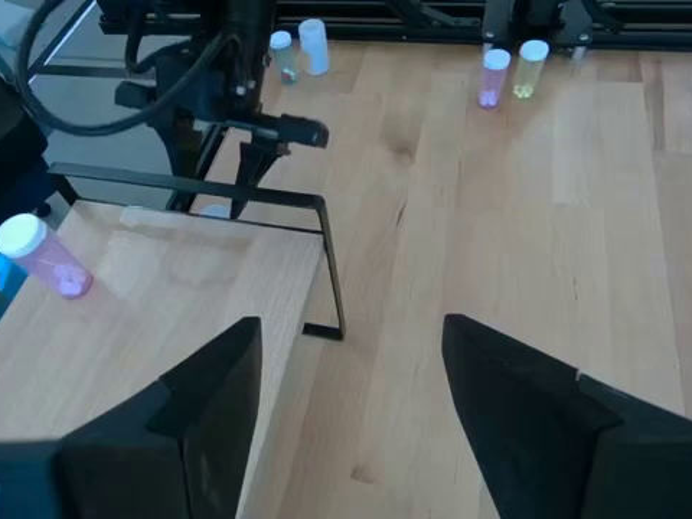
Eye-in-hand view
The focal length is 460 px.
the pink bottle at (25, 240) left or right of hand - Left.
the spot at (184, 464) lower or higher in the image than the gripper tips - Lower.
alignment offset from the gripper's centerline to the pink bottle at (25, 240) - 17.3 cm left, 2.7 cm down.
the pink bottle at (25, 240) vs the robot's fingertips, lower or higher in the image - Higher.
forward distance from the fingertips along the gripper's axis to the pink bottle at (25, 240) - 14.7 cm.
